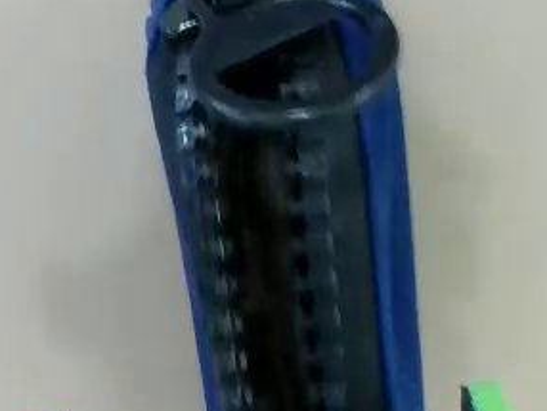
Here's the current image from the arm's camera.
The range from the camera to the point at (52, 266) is 25.1 cm.
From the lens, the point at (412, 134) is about 24.1 cm away.
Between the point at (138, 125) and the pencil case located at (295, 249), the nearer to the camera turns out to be the pencil case located at (295, 249).
